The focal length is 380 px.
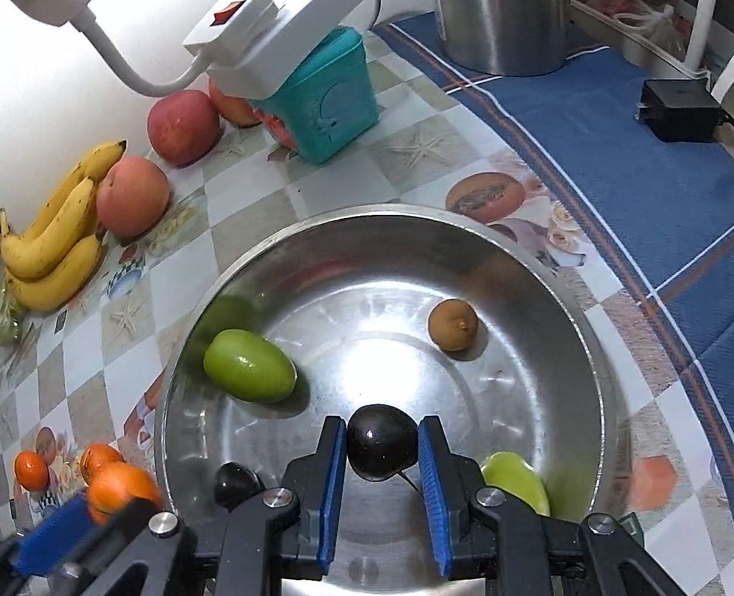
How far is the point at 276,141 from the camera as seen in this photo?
302 mm

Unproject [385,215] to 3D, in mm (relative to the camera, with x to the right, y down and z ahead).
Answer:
(10, -44, 196)

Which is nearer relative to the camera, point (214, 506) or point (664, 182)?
point (214, 506)

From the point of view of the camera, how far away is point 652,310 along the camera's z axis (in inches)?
6.60

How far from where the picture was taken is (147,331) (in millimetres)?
252

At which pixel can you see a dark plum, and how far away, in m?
(380, 441), 0.116 m

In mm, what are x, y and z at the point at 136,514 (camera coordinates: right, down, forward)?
(-84, 75, 98)

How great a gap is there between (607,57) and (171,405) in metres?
0.480

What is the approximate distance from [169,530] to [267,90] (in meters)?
0.213

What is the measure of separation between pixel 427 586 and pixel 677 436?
0.154 metres

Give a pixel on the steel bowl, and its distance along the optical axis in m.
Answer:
[542,339], 0.166 m

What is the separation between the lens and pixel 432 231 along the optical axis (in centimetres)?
19.0

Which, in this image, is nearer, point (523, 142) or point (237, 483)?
point (237, 483)

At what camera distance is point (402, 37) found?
0.335 meters

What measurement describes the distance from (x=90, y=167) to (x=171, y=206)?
10.9cm

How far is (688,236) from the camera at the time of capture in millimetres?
177

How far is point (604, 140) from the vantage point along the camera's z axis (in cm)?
22.2

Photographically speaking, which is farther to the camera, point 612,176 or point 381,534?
point 612,176

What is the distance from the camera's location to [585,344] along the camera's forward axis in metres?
0.143
